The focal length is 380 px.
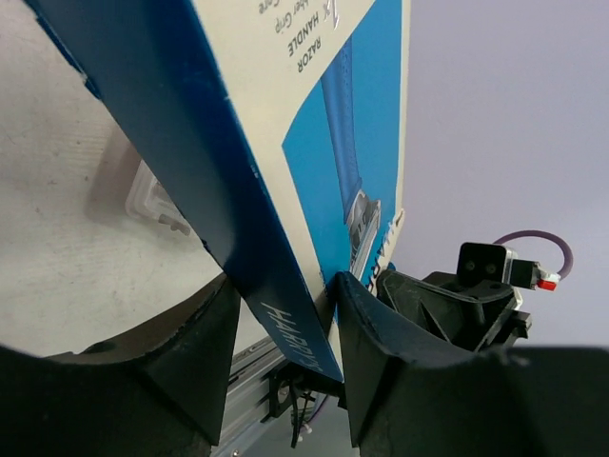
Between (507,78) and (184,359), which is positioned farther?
(507,78)

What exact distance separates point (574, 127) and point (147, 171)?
0.706 metres

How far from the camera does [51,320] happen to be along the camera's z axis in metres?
0.250

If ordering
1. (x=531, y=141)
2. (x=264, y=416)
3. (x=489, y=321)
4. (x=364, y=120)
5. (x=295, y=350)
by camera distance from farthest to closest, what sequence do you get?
(x=531, y=141) → (x=264, y=416) → (x=489, y=321) → (x=295, y=350) → (x=364, y=120)

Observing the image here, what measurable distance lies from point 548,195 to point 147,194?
0.690m

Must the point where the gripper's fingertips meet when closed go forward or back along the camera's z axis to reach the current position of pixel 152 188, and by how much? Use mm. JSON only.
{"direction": "forward", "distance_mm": 138}

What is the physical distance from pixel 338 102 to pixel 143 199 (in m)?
0.216

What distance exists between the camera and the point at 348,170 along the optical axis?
0.132 meters

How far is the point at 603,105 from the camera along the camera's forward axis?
24.50 inches

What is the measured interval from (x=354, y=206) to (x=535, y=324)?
728mm

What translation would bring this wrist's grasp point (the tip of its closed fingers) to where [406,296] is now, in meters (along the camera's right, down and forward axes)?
(0.066, 0.020, 0.071)

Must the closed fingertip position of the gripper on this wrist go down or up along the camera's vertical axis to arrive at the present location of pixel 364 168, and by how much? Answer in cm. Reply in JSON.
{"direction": "up", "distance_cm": 4.3}

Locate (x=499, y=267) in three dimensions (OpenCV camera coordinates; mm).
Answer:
(162, 28, 306)

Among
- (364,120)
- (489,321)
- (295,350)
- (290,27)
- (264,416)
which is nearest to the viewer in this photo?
(290,27)

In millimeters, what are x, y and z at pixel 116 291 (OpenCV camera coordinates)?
(-146, 46, 292)

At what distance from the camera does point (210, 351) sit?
84mm

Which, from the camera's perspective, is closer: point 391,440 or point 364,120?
point 391,440

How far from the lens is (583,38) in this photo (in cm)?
62.4

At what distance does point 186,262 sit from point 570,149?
67.4cm

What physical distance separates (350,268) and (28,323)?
0.214 m

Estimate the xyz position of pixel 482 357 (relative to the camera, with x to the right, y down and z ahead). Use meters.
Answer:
(0.017, 0.011, 0.034)

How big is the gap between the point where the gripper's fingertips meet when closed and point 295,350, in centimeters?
4.3

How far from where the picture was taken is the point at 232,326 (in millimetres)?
109

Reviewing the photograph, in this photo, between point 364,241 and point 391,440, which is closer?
point 391,440

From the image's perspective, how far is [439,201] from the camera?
2.508 ft

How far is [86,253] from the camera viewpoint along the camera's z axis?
269 mm

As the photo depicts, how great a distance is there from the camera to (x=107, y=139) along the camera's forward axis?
27.8 cm
